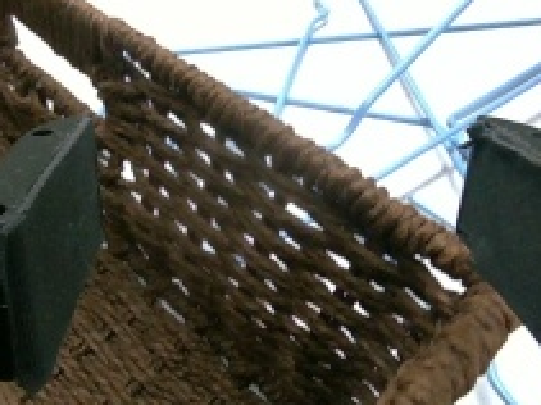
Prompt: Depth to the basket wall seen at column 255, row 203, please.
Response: It's 16.6cm away.

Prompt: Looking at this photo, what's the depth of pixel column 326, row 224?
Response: 14.8cm, roughly.

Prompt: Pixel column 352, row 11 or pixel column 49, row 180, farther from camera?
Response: Probably pixel column 352, row 11.

